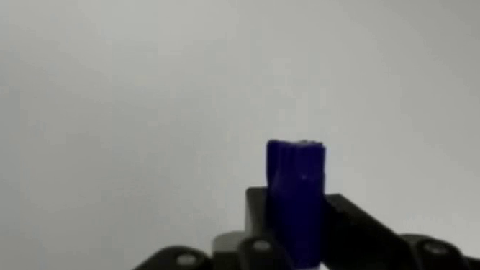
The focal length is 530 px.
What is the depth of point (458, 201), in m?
0.35
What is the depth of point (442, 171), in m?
0.35
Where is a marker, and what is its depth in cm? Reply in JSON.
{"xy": [296, 204], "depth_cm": 15.7}
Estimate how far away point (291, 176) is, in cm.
15.8
